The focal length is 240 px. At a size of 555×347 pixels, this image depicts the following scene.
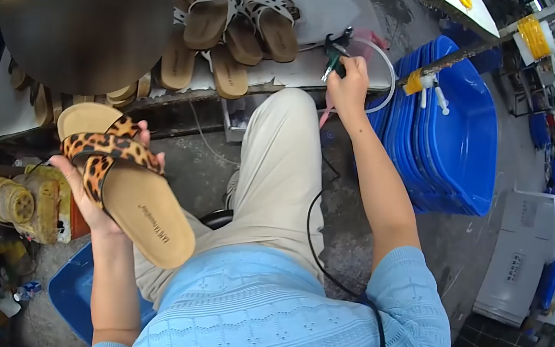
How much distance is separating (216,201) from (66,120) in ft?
2.556

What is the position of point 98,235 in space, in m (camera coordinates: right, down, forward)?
(-0.215, 0.078, 0.221)

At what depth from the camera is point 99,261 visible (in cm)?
23.2

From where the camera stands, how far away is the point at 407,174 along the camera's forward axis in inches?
27.57

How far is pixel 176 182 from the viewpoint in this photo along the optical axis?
2.942ft

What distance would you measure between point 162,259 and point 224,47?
445 mm

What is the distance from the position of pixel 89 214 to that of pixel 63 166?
6.4cm

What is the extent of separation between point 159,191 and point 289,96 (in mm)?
350

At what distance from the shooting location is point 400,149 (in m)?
0.687

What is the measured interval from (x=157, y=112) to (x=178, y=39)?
0.395m

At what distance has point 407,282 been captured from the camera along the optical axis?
0.772ft

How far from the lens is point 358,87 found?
1.236 feet

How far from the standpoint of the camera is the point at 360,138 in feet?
1.289

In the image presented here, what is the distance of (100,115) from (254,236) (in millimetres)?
334

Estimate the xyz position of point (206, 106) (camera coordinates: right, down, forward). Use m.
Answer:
(-0.265, -0.254, 0.847)

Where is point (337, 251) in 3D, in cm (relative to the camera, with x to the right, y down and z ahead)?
(30.1, 37.6, 109.7)

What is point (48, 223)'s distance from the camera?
44.2cm

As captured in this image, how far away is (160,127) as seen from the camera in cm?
79.7
